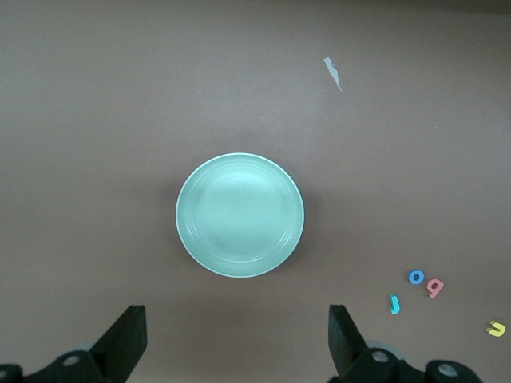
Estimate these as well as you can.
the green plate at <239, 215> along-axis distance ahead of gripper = 33.6 centimetres
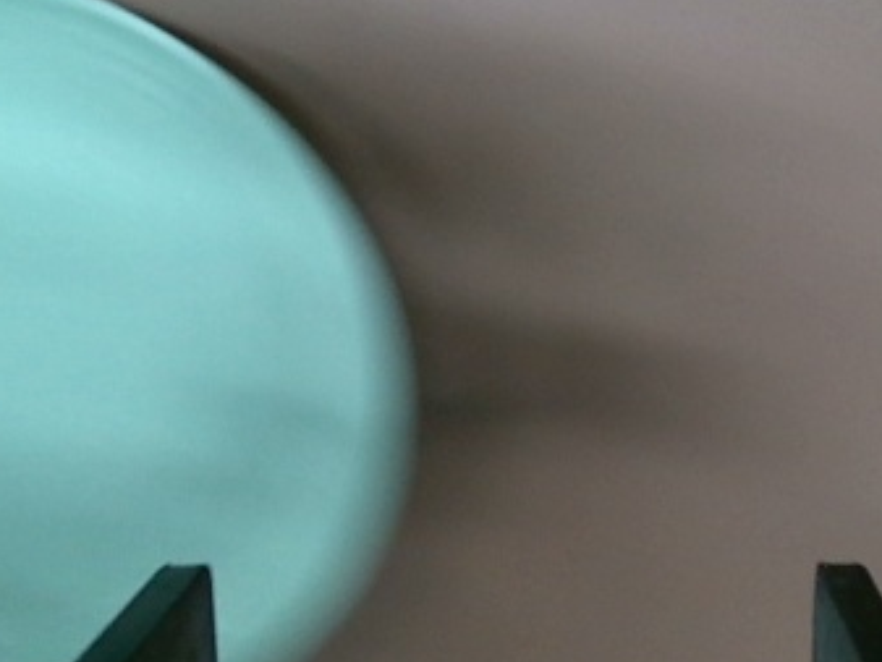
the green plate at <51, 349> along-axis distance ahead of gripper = 8.9 centimetres
